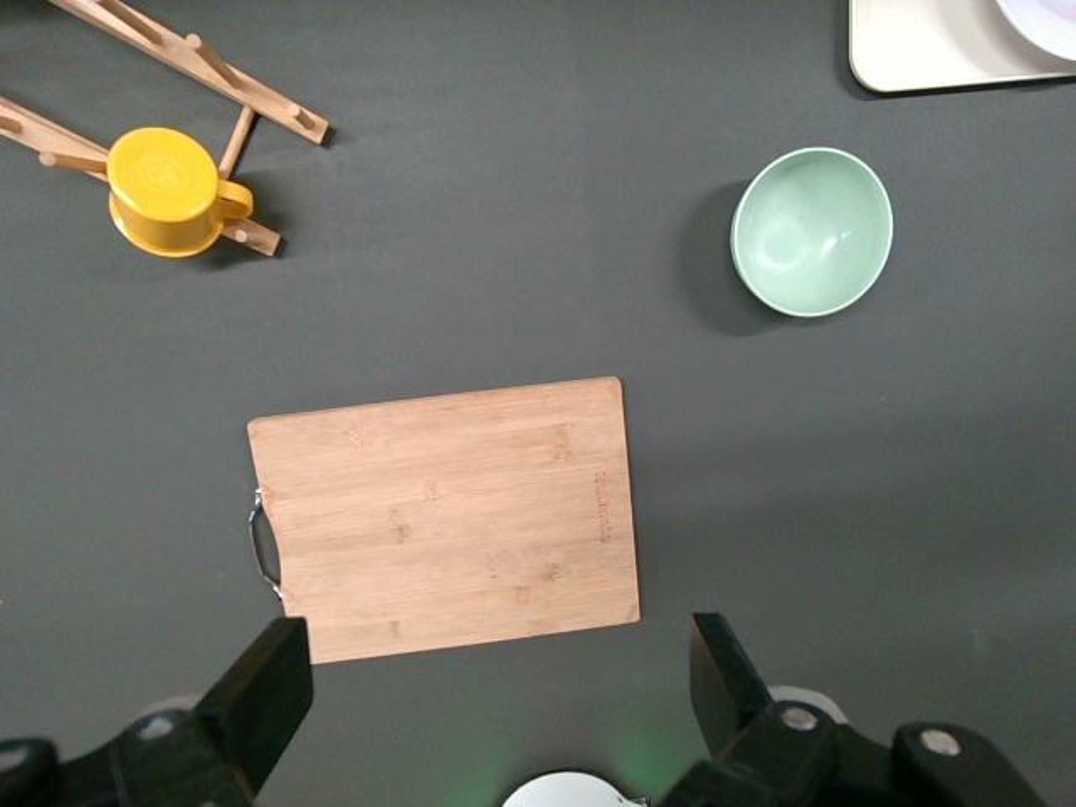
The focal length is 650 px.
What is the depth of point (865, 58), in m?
0.551
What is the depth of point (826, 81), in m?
0.557
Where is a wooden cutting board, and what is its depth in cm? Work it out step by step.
Position in the image: (449, 520)
Edges: (277, 542), (629, 498)
Size in the image = √((629 - 277)² + (542 - 498)²) = 355 px
Physical size ≈ 32.5 cm
Distance from the camera = focal length × physical size / size in the image = 650 × 32.5 / 355 = 59.5 cm
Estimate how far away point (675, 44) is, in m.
0.544
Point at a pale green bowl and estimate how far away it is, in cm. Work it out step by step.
Position in the image: (812, 222)
Edges: (757, 176), (868, 287)
Size in the image = √((868 - 757)² + (287 - 176)²) = 157 px
Physical size ≈ 13.3 cm
Distance from the camera = focal length × physical size / size in the image = 650 × 13.3 / 157 = 55.1 cm
